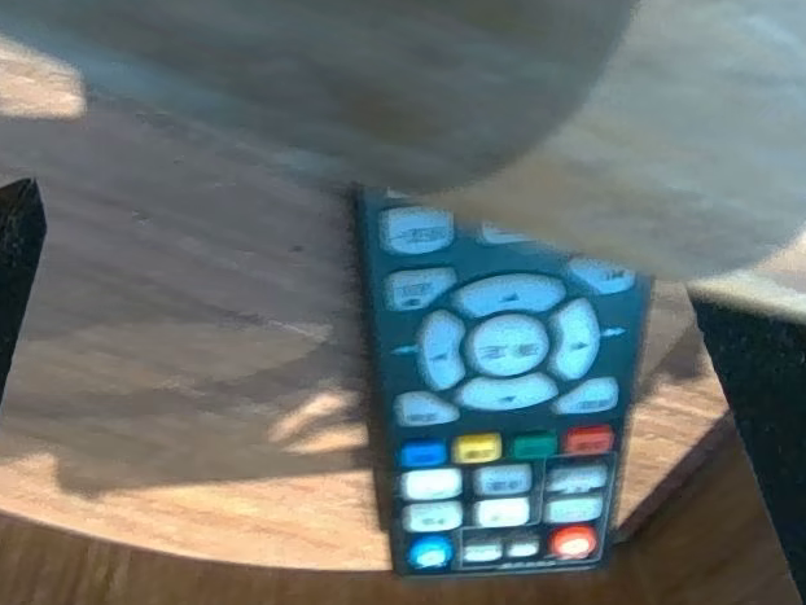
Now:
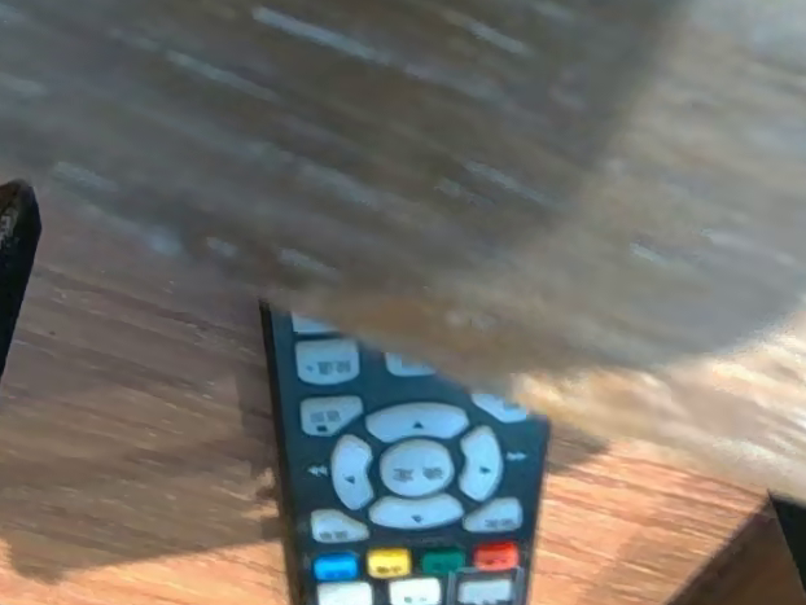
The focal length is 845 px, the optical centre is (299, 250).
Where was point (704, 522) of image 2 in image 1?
[669, 428]
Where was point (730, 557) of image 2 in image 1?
[694, 465]
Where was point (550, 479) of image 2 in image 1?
hidden
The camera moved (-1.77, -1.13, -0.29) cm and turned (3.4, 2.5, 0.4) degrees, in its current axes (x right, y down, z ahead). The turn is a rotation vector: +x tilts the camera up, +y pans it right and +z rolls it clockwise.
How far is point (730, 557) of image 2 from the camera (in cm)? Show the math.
Match in image 1: (694, 465)
Lens distortion: small
Without the rotation = (694, 465) rotated by (-3.4, -2.5, -0.4) degrees = (658, 512)
Disparity in x = 658 − 730 = -72 px
Pixels from centre = 658 − 299 = 359 px
Depth = (focal length × move right − pixels from centre × move ahead) / disparity = (845 × (-1.77) − 359 × (-0.29)) / (-72) = (-1495.65 − (-104.11)) / (-72) = -1391.54 / (-72) = 19.3 cm
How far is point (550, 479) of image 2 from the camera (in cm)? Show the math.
Match in image 1: hidden, so can't triangulate
Estimated depth ≈ 17.7 cm
